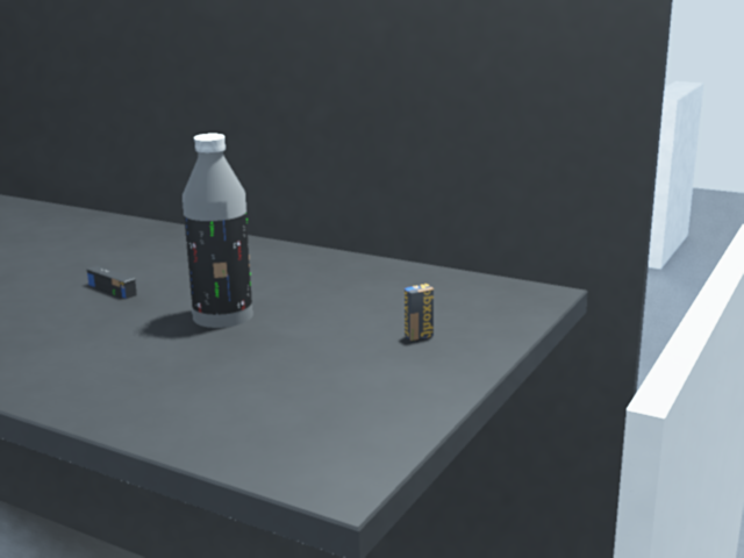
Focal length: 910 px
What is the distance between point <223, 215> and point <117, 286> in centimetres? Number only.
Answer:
20.7
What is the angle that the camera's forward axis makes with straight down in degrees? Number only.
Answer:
70
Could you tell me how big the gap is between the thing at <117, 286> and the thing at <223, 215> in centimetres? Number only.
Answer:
9.9
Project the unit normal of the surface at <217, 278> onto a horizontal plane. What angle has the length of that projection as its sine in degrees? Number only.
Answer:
90
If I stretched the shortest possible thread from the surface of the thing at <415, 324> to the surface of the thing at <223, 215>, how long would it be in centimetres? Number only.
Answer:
17.6
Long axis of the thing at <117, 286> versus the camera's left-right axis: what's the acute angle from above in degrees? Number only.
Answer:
40
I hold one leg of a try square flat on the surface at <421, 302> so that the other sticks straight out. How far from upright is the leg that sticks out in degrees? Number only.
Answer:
90
